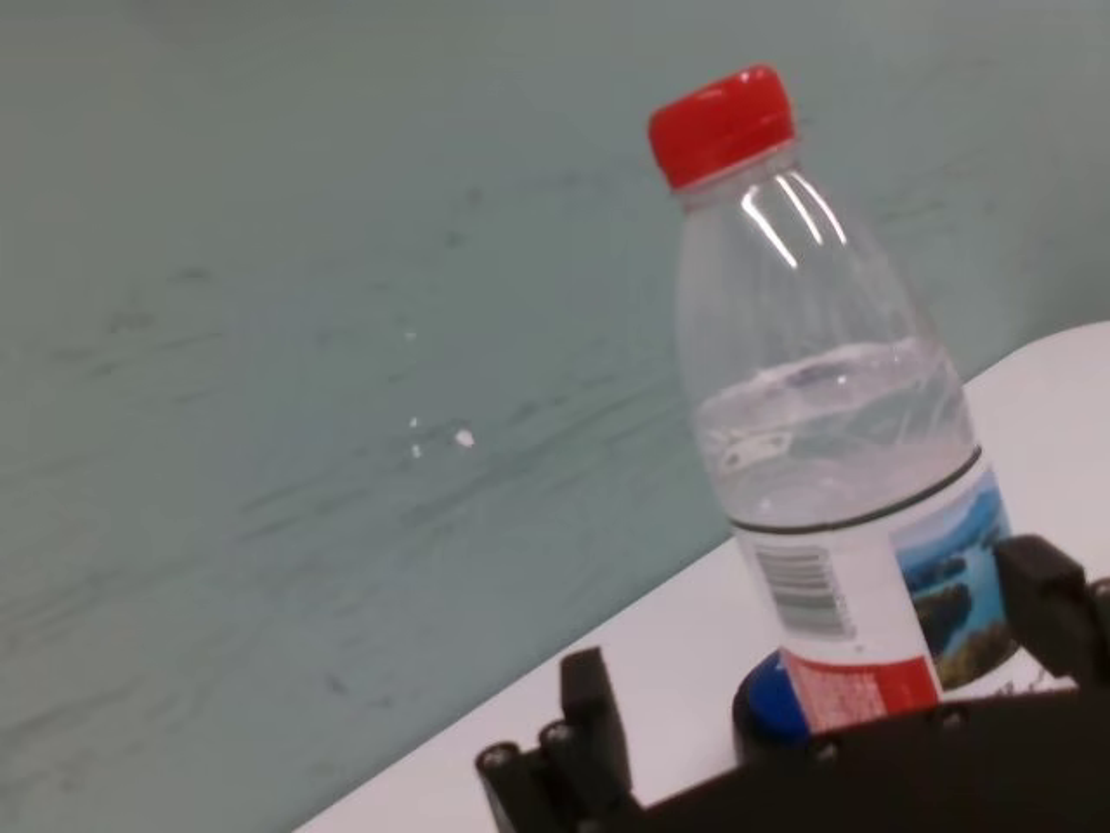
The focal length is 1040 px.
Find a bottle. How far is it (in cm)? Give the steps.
Location: (845, 464)
Opposite edges: (700, 447), (948, 357)
Size in pixels = √((948 − 700)² + (447 − 357)²) = 264 px
True size ≈ 6.1 cm
Distance from the camera = focal length × true size ÷ size in pixels = 1040 × 6.1 ÷ 264 = 24.0 cm
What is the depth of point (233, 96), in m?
0.46
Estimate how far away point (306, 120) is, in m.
0.48
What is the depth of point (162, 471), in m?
0.44
